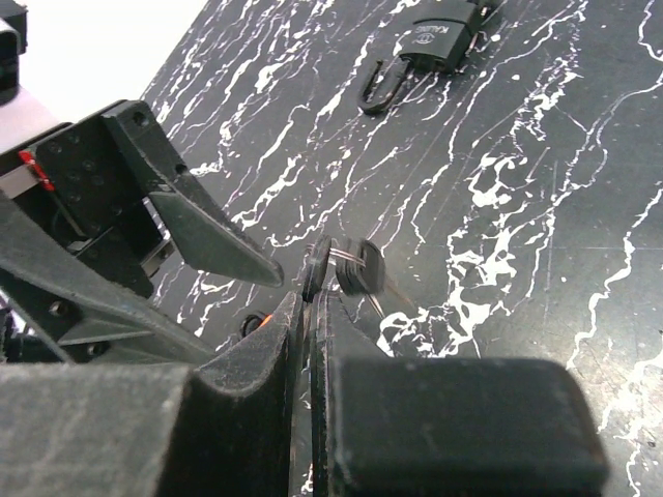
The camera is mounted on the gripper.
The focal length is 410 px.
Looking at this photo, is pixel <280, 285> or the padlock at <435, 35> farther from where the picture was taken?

The padlock at <435, 35> is farther.

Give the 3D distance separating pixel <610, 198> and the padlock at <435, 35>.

They're about 0.186 m apart.

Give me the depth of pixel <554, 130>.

The depth is 0.276 m.

